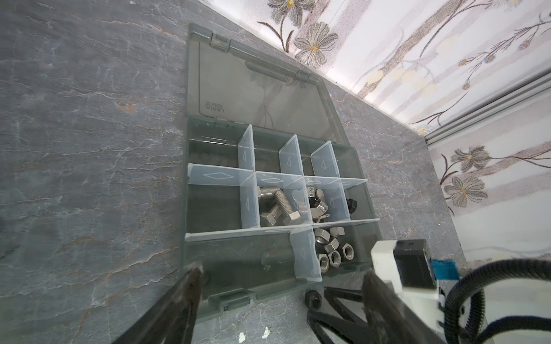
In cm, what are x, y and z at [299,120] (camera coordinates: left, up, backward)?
(-3.5, 9.3, -38.9)

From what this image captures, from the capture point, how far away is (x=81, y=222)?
0.599 feet

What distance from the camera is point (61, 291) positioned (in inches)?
6.38

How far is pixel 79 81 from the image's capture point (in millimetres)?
224

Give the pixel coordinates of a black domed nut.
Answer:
(351,203)

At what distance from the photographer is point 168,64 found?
0.290m

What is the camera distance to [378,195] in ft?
1.439

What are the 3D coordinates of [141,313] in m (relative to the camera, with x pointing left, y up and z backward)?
(0.133, -0.126, -0.181)

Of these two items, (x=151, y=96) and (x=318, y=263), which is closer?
(x=318, y=263)

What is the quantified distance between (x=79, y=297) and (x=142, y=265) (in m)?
0.045

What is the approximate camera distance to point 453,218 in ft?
2.146

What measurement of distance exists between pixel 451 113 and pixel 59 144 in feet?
3.195

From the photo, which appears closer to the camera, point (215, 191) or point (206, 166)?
point (206, 166)

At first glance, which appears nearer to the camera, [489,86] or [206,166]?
[206,166]

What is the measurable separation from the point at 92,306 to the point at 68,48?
0.271m

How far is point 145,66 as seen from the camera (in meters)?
0.271

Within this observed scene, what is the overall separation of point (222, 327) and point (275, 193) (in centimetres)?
15.5

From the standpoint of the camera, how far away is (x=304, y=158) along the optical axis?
0.357 meters
